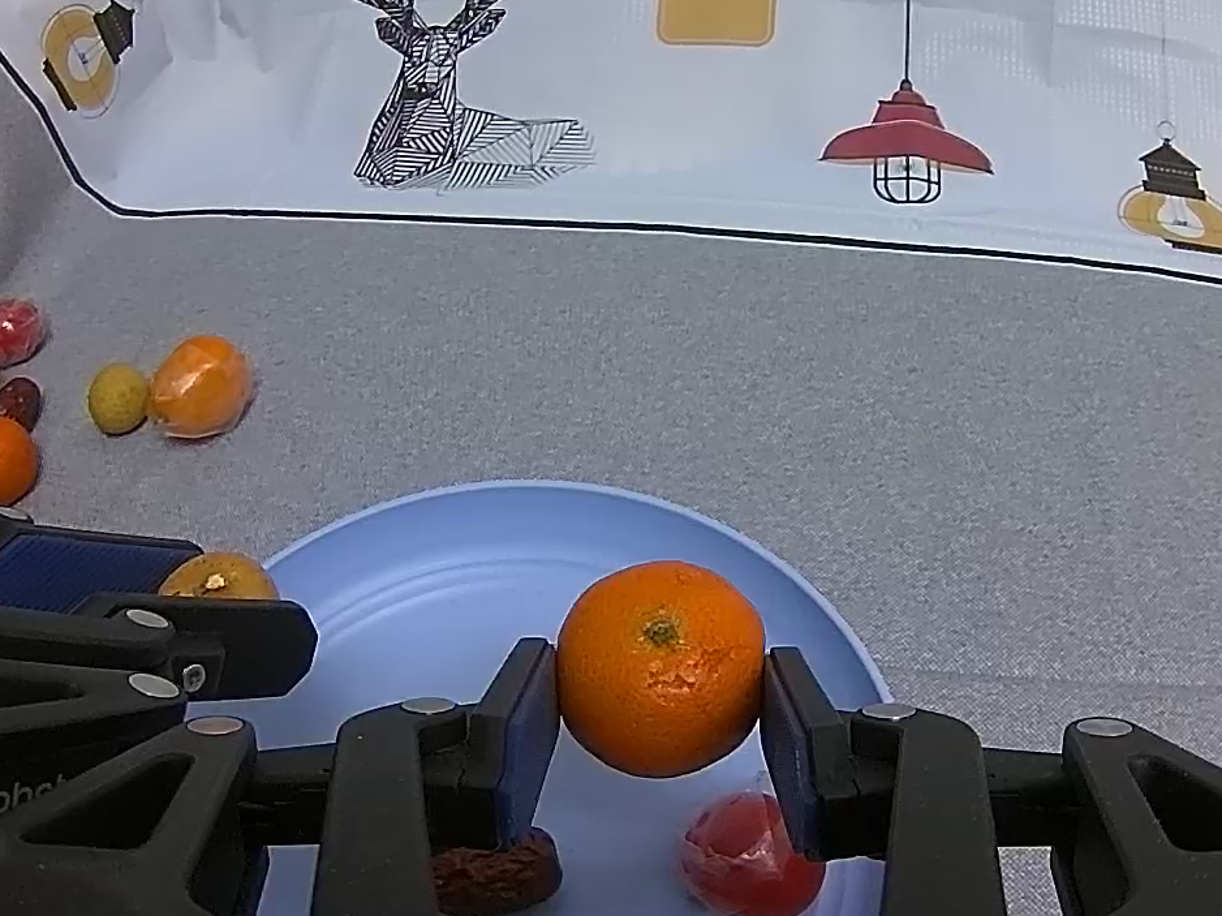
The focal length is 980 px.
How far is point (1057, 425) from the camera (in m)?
0.328
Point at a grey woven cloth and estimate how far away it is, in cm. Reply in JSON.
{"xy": [1062, 504], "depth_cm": 30.4}
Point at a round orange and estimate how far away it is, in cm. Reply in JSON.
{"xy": [661, 667], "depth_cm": 13.7}
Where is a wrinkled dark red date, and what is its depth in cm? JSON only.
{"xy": [498, 876], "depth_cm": 20.7}
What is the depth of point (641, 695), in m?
0.136
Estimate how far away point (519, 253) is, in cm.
41.6
